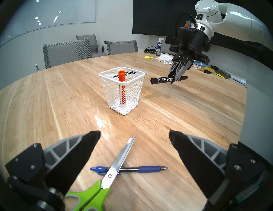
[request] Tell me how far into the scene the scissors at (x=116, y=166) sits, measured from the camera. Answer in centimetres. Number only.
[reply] 17.2
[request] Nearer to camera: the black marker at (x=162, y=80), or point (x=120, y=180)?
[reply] point (x=120, y=180)
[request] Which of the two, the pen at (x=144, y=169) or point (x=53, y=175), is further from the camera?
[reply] pen at (x=144, y=169)
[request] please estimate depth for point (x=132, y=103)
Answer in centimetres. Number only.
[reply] 30.4
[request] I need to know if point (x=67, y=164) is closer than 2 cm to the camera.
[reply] No
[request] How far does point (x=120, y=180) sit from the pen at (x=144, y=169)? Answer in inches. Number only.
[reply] 1.9
